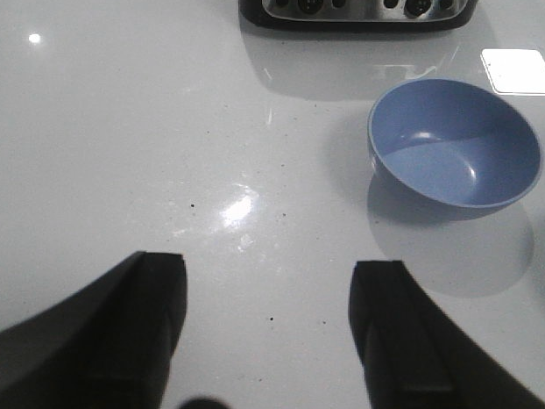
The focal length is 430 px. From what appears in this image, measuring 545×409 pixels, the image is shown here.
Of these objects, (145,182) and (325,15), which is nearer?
(145,182)

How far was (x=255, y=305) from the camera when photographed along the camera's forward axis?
321mm

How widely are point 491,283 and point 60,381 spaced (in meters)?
0.33

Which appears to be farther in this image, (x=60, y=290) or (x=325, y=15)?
(x=325, y=15)

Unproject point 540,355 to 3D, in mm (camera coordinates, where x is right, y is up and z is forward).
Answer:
(187, -105, 306)

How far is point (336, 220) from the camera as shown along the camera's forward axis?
360 millimetres

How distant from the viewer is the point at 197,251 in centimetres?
34.3

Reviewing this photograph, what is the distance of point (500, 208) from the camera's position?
1.025 feet

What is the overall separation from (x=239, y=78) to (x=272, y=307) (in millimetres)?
247

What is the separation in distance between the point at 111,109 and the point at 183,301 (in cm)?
35.8

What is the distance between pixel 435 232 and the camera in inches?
14.03

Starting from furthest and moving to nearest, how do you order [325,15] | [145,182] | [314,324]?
[325,15] > [145,182] > [314,324]

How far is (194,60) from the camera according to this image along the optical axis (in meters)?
0.46

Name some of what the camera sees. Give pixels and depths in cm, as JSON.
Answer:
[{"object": "blue bowl", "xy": [454, 143], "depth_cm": 39.4}]

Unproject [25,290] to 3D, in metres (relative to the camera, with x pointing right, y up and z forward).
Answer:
(-0.182, -0.064, 0.324)

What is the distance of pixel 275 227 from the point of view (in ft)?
1.16

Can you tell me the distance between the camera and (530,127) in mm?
343

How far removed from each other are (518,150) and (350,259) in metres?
0.16
